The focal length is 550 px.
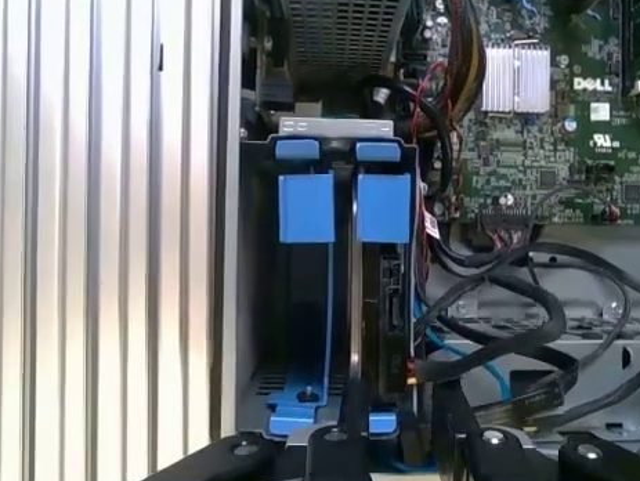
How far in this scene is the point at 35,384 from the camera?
0.37 m

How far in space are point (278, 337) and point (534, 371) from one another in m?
0.16

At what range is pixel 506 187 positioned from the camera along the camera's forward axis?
1.129 ft

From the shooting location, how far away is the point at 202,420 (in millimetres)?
367

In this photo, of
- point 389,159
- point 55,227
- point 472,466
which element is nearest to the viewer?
point 472,466

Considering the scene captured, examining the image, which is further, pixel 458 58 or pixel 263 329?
pixel 263 329

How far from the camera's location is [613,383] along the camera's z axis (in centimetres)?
26.4

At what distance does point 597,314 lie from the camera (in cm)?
35.5

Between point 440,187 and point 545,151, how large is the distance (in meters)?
0.10

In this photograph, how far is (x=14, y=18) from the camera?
1.219ft

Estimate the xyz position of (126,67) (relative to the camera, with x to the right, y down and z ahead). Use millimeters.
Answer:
(-129, -116, 374)

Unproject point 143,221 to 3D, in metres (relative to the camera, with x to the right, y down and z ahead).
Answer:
(-0.117, -0.012, 0.372)

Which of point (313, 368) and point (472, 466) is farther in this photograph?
point (313, 368)

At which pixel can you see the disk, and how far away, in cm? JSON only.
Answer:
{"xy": [362, 285], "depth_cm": 21.5}

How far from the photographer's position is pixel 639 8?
33.1 cm

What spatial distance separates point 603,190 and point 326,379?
22.8 centimetres

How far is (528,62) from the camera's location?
0.34 m

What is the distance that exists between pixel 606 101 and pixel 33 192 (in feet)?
1.25
